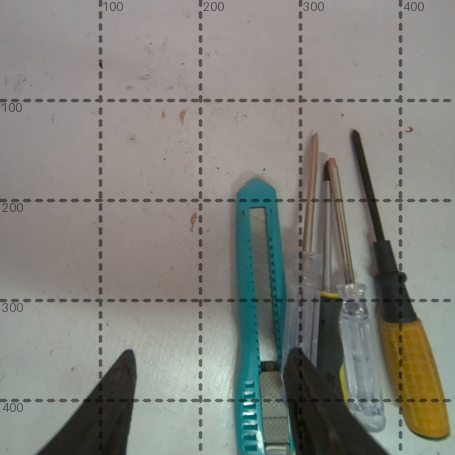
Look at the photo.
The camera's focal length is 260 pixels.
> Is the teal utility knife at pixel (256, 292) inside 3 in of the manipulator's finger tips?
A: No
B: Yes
B
